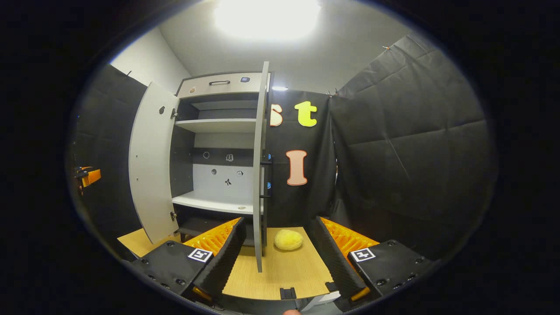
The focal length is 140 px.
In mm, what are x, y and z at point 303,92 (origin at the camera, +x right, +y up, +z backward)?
(63, 219, -353)

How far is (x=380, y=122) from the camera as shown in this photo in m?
0.17

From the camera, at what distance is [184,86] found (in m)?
0.15

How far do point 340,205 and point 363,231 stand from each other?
0.295 ft

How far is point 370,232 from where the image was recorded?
0.591ft

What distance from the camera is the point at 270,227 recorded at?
30.0 centimetres

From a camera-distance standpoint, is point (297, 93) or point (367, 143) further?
point (297, 93)

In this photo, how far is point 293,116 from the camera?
0.33m

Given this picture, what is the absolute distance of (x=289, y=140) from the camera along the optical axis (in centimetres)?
32.4

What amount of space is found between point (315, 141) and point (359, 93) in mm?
166

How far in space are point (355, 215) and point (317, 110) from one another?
0.976ft

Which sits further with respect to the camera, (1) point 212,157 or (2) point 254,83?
(1) point 212,157

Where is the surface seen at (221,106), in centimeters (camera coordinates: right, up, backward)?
(-10.4, 10.8, -21.2)

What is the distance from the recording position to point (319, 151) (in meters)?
0.33

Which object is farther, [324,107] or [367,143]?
[324,107]

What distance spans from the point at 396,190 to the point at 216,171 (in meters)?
0.29

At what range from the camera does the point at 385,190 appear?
166 millimetres

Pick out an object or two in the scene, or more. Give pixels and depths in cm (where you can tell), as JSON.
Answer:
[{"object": "shoe cabinet", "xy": [219, 131], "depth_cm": 22.0}, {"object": "bench", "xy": [284, 271]}]
